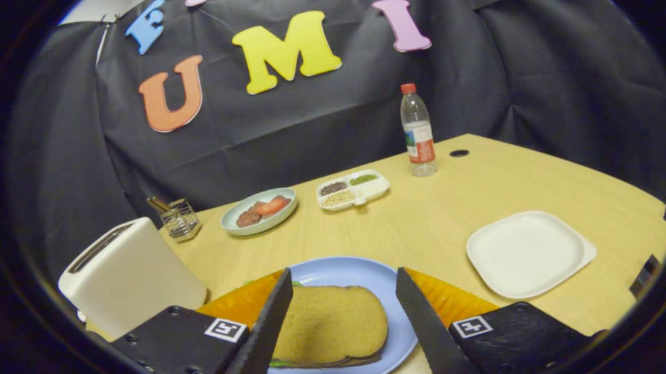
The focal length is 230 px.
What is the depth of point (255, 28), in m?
0.65
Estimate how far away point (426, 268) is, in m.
0.26
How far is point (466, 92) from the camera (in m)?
0.82
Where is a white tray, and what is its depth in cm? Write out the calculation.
Pixel: (369, 189)
Edges: (318, 200), (386, 179)
Span in the image = sqrt((386 - 318)**2 + (200 - 179)**2) = 71 px
Physical span ~ 17.0 cm
Depth = focal length * physical span / span in the image = 230 * 17.0 / 71 = 55.1 cm
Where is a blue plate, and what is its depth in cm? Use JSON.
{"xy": [335, 271], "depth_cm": 26.7}
